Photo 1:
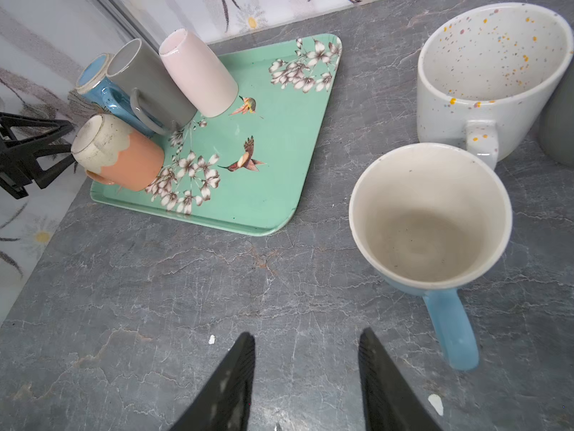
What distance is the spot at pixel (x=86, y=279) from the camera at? 42.2 centimetres
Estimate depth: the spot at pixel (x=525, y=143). 20.9 centimetres
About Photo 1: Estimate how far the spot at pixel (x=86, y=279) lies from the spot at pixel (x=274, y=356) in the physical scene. 36.0 centimetres
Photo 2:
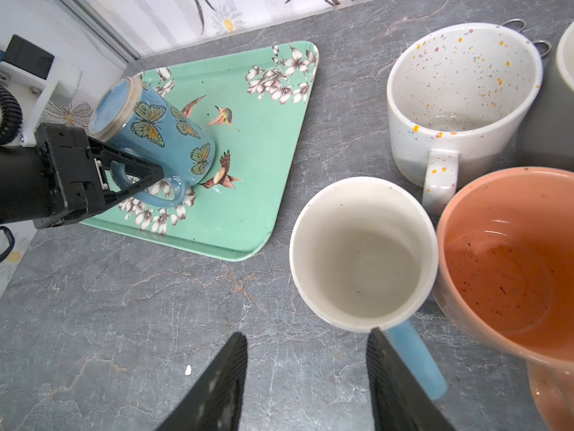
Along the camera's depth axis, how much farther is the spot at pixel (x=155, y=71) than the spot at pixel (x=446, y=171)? 36.1 centimetres
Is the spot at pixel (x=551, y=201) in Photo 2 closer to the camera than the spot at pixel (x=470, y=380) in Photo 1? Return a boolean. true
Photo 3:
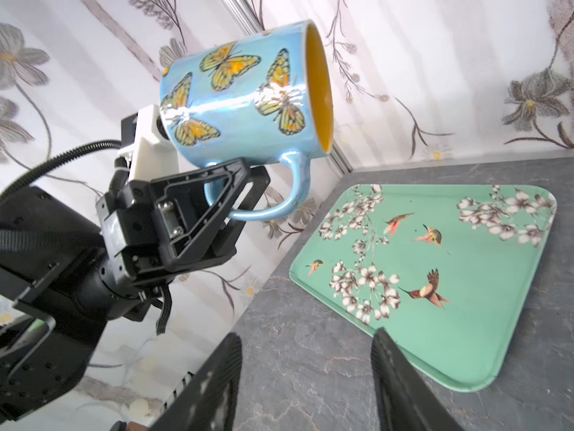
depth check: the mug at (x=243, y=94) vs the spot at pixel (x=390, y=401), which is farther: the mug at (x=243, y=94)
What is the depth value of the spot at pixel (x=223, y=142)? 17.2 centimetres
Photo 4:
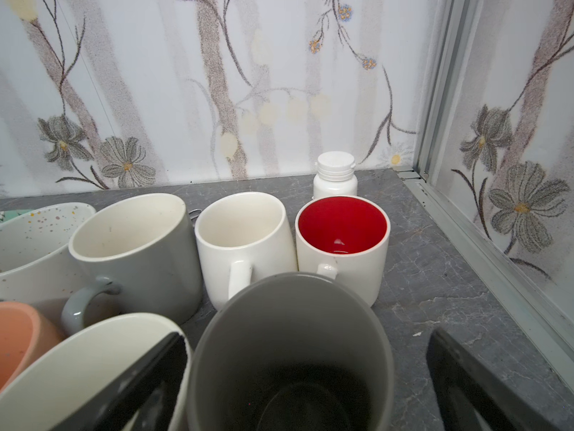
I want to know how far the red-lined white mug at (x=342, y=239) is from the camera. 26.0 centimetres
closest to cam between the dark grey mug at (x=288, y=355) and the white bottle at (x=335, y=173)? the dark grey mug
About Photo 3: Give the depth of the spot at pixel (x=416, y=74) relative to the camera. 47.4 centimetres
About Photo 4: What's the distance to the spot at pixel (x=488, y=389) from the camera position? 5.8 centimetres
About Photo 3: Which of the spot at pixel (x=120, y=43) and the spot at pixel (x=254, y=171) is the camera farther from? the spot at pixel (x=120, y=43)
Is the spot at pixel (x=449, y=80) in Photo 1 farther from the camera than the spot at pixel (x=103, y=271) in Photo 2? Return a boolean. false
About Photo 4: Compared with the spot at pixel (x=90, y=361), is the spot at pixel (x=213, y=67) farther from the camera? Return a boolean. true
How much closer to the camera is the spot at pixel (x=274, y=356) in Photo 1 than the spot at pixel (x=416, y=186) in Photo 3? 26.6 centimetres
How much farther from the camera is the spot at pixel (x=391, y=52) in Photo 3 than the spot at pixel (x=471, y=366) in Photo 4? 40.8 centimetres
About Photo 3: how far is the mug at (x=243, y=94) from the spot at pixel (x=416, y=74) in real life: 48.0 centimetres
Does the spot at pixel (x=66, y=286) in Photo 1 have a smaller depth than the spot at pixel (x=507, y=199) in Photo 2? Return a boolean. false
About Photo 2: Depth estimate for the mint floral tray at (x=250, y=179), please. 32.0 centimetres
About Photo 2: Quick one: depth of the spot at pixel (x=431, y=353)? 18.9 centimetres
